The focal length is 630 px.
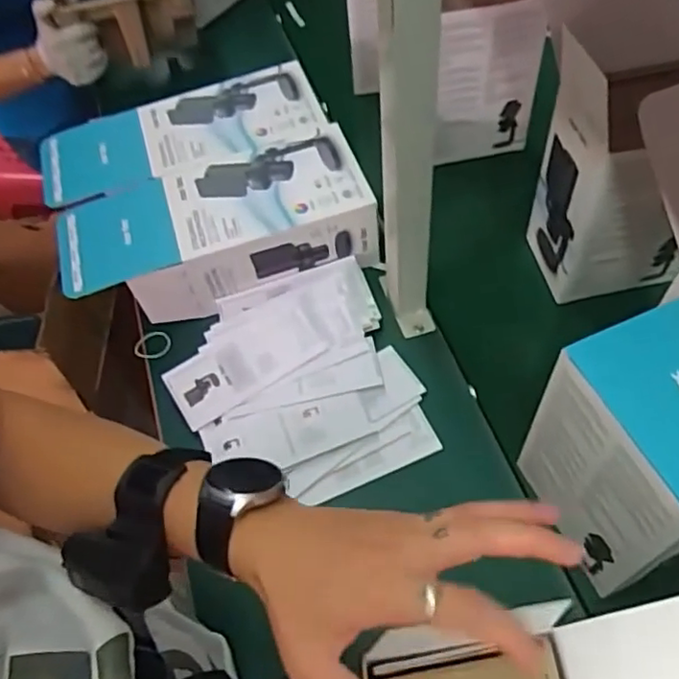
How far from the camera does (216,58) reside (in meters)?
1.16

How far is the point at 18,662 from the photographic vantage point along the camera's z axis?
12.71 inches

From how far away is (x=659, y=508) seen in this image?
1.407 feet

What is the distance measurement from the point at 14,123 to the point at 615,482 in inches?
44.78

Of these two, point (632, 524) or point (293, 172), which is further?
point (293, 172)

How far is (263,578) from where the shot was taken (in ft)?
1.10

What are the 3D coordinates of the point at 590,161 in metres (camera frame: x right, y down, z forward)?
(0.245, -0.174, 0.616)

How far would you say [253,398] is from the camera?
72.1 centimetres

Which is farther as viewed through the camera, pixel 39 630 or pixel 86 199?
pixel 86 199

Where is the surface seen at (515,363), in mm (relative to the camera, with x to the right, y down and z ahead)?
(287, 40, 1028)

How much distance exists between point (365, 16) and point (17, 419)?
30.81 inches

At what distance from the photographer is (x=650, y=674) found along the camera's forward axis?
322mm

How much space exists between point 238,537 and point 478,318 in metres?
0.76

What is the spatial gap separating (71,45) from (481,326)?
30.61 inches

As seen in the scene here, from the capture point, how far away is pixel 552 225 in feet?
2.49

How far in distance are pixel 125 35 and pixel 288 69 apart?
0.29 metres

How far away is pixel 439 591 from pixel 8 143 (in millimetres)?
1377

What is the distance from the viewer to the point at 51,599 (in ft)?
1.25

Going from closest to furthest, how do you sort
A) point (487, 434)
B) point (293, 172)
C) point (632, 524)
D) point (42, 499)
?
point (42, 499) < point (632, 524) < point (487, 434) < point (293, 172)

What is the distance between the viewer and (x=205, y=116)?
0.85m

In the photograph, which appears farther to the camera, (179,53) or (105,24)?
(179,53)

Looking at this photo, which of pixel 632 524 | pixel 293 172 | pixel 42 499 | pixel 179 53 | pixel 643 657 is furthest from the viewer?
pixel 179 53

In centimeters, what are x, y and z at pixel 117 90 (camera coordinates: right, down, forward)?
(-36.5, -40.9, 103.4)
